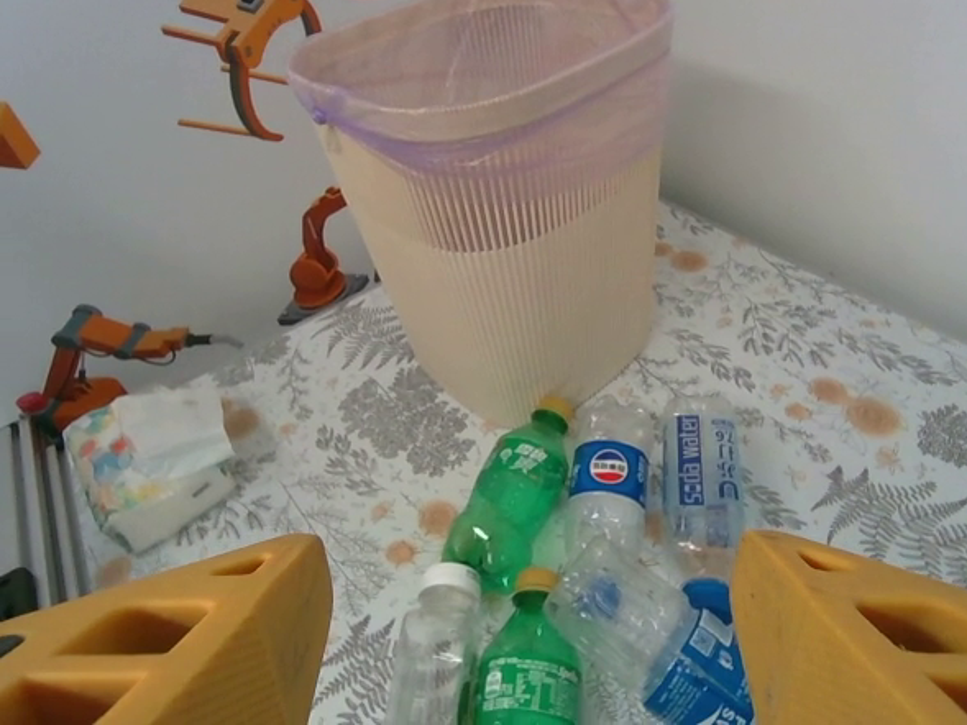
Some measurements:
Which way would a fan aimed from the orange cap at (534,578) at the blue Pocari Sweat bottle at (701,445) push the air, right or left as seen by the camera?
right
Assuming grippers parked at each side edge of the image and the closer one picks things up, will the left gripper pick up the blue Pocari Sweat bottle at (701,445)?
no
